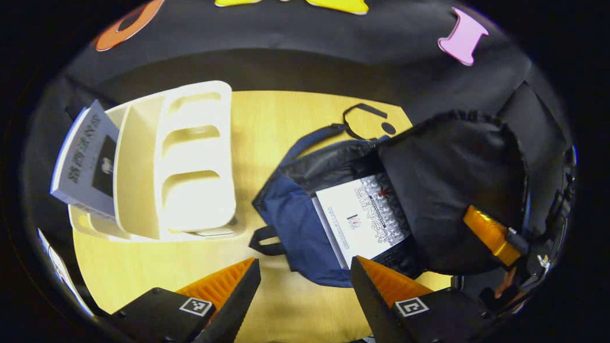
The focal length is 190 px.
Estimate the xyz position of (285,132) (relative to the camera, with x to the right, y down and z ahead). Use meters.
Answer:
(-0.048, -0.109, 0.442)

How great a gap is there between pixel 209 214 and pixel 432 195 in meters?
0.288

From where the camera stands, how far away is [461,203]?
0.173 meters

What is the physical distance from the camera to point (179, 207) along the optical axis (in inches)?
6.59

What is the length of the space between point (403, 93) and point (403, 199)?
48.9 centimetres

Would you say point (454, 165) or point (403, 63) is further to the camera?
point (403, 63)

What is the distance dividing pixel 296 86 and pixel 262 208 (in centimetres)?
42.2

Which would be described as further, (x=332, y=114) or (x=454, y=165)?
(x=332, y=114)

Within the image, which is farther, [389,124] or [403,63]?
[389,124]

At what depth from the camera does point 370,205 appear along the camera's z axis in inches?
12.06

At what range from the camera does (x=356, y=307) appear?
0.255 m

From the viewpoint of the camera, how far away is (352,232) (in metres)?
0.276

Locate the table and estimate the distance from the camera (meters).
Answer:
(261, 126), 0.437 meters

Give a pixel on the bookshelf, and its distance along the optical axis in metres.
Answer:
[181,161], 0.184 metres

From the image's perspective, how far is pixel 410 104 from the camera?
56.1 cm

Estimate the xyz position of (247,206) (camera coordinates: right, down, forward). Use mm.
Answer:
(-110, 74, 331)

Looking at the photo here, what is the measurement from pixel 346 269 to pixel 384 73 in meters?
0.575

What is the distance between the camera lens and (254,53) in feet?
1.184

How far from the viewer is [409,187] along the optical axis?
0.249 metres
